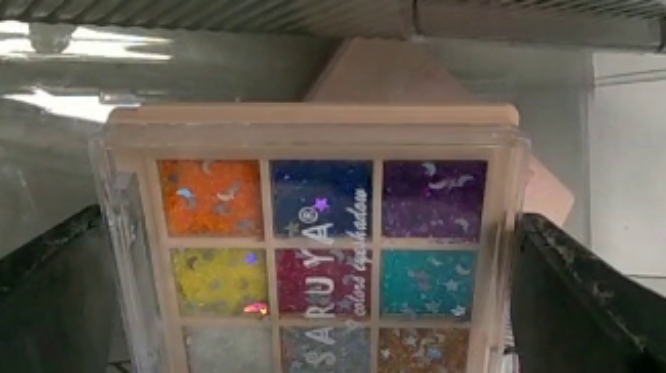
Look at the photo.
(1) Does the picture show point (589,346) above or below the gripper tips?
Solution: Below.
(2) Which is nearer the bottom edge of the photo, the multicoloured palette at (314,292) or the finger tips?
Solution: The multicoloured palette at (314,292).
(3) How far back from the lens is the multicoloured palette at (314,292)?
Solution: Roughly 14.2 cm.
